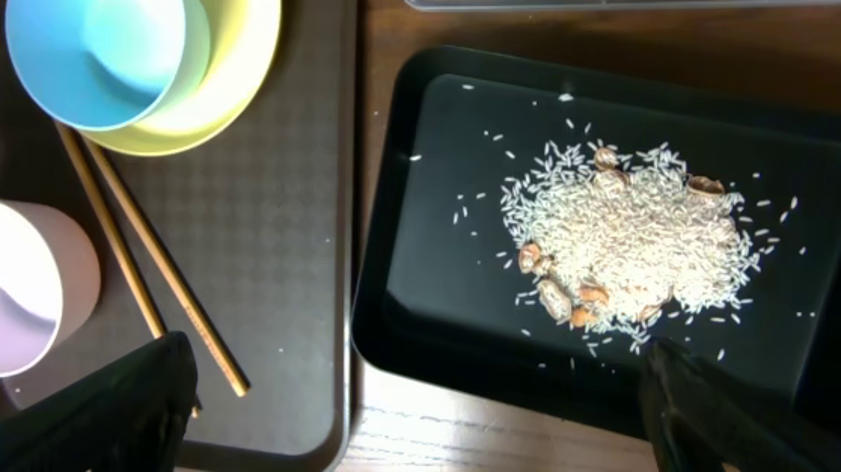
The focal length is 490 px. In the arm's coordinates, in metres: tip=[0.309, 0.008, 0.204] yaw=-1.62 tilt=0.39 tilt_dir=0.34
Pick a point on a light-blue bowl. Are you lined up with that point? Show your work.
Light-blue bowl: pixel (106, 21)
Spot straight below the gripper: (467, 232)
Error right in the image ≈ -0.243 m
Error up in the image ≈ 0.138 m
Image right, in the arm's axes = (cos(yaw), sin(yaw)) = (cos(-1.62), sin(-1.62)) = (-0.049, -0.999)
Image up, in the arm's axes = (-sin(yaw), cos(yaw)) = (0.999, -0.049)
Move = error right × image right + error up × image up = -0.243 × (-0.049, -0.999) + 0.138 × (0.999, -0.049) = (0.150, 0.236) m
New position = tip + move = (0.309, 0.008) + (0.150, 0.236) = (0.459, 0.244) m
Length of the move = √(0.150² + 0.236²) = 0.280 m
Lined up (within 0.02 m)? 0.280 ≥ 0.02, so no
